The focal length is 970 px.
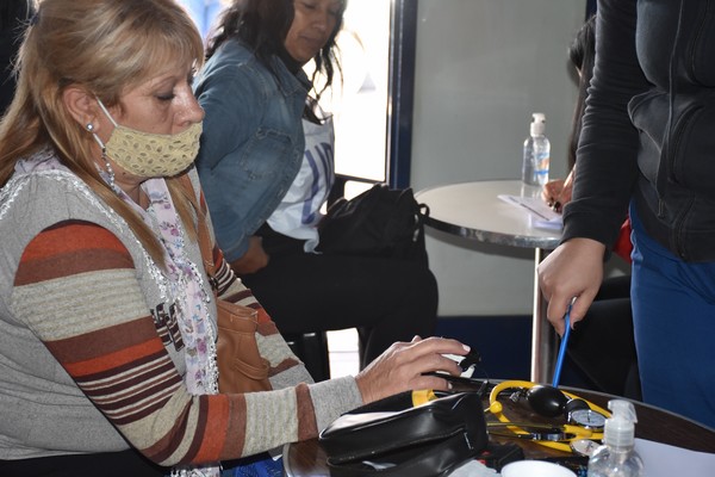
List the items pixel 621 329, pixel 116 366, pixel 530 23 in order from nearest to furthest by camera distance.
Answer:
1. pixel 116 366
2. pixel 621 329
3. pixel 530 23

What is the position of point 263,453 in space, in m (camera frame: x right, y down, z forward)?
(-0.16, 0.36, 1.62)

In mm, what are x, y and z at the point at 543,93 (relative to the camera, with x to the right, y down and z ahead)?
(690, -536, 3576)

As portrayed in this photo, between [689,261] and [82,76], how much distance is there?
0.95 meters

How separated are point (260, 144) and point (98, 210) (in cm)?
119

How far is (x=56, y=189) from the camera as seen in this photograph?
1397mm

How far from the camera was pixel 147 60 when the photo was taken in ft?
4.85

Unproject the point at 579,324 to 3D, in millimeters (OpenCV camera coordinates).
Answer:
(563, 219, 2447)

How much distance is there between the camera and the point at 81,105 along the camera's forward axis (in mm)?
1501

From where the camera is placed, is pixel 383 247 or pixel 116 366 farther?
pixel 383 247

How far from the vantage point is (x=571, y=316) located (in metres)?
1.50

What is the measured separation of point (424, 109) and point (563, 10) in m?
0.61

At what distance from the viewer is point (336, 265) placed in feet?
8.95

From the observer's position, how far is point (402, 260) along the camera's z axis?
2854mm

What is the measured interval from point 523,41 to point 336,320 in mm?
1409

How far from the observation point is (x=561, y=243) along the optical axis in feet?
5.20

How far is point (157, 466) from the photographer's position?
157 cm

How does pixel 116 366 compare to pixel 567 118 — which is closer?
pixel 116 366

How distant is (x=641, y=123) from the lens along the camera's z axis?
1520 millimetres

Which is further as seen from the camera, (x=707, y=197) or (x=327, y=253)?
(x=327, y=253)

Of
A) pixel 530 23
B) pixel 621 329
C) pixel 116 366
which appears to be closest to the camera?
pixel 116 366

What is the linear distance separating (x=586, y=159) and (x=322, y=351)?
1313 millimetres

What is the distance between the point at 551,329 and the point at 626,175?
114 cm
